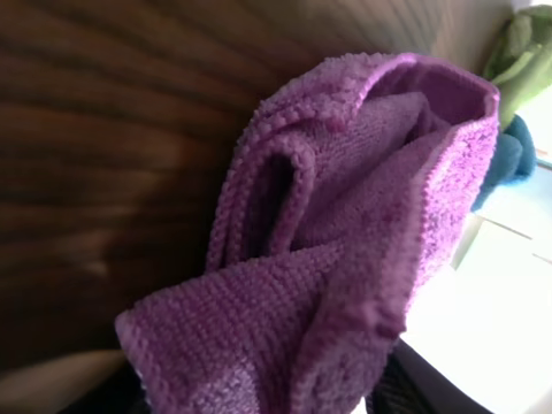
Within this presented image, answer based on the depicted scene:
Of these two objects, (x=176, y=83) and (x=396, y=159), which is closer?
(x=176, y=83)

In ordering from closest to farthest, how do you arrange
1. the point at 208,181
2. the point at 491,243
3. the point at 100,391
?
the point at 100,391, the point at 208,181, the point at 491,243

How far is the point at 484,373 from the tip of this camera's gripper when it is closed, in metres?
3.192

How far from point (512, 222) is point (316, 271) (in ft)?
10.263

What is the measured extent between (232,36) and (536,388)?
316.7 cm

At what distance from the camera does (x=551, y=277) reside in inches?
97.63

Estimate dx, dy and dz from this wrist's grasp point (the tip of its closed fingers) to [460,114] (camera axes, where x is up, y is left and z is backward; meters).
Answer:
(0.060, -0.053, -0.009)

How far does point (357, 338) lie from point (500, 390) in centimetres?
320.5

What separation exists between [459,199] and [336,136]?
3.6cm

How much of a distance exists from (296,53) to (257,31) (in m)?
0.017

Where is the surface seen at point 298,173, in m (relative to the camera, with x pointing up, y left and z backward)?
(0.007, -0.005, -0.077)

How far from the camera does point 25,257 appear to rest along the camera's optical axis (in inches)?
2.08

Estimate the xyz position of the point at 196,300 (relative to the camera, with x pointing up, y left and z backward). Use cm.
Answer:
(-1.7, 1.5, -6.8)

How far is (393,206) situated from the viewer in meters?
0.075

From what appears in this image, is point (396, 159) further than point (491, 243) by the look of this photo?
No

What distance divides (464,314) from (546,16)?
2930 millimetres

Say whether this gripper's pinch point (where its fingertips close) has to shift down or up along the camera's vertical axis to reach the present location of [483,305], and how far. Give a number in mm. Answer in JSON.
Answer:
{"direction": "down", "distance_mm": 702}

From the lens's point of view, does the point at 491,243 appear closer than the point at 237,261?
No

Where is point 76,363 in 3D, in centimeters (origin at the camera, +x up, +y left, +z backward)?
(-3.0, 3.9, -7.1)

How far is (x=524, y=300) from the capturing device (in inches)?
101.38

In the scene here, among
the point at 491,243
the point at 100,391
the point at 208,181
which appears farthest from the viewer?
the point at 491,243

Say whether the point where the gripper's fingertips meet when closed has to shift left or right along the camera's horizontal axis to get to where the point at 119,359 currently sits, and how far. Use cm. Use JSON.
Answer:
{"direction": "left", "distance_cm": 3.4}

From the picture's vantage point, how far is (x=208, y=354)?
0.206 ft

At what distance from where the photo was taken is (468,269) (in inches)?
116.19

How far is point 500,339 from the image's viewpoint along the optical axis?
263.0 cm

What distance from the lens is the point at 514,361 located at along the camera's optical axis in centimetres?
254.7

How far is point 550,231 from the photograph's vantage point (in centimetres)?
247.9
